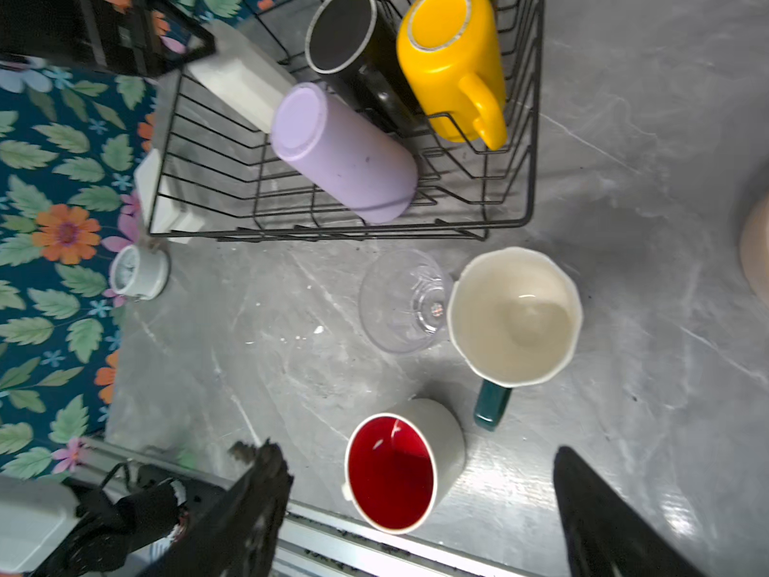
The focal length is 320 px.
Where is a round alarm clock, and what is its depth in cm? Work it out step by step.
Location: (141, 265)
Opposite edges: (111, 265), (166, 279)
Apparent span = √((166 - 111)² + (279 - 265)²) = 57 px
Actual span ≈ 9.9 cm
Distance = focal length · actual span / apparent span = 320 · 9.9 / 57 = 55.6 cm
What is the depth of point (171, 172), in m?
0.546
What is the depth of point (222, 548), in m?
0.065
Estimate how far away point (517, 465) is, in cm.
29.4
